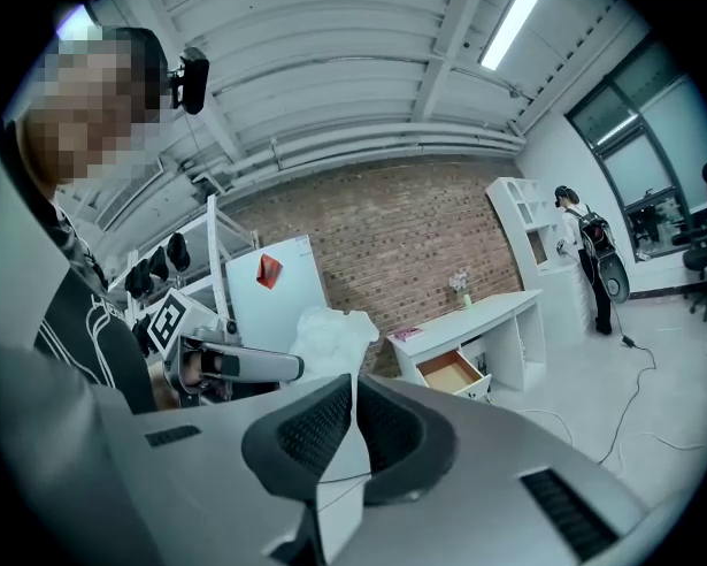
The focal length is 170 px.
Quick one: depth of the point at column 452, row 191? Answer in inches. 74.4 inches
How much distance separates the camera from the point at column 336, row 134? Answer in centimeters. 140.8 centimeters
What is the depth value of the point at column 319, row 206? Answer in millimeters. 1775 millimeters
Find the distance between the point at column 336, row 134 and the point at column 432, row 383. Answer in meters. 2.272 meters
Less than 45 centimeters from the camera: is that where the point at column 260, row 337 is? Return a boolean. false
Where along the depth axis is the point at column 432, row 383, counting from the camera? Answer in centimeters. 99.4 centimeters
